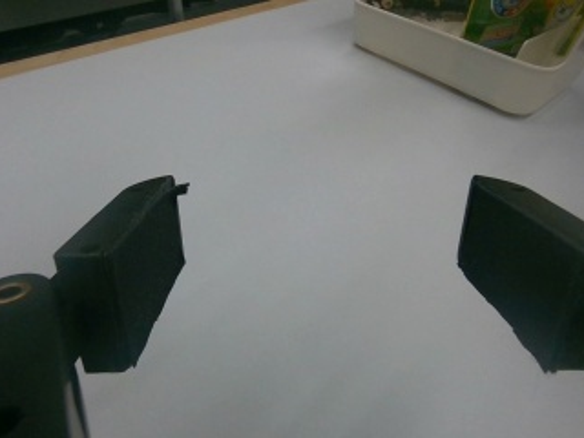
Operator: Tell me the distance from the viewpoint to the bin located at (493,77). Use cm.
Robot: About 35.3 cm.
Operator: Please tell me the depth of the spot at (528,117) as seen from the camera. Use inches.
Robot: About 14.5 in.
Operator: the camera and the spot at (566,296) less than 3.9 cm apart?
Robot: No.
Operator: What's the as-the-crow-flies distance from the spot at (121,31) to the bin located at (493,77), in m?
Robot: About 2.062 m.
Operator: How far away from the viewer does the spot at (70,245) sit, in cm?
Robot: About 7.4 cm.
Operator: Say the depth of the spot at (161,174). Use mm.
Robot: About 277 mm.
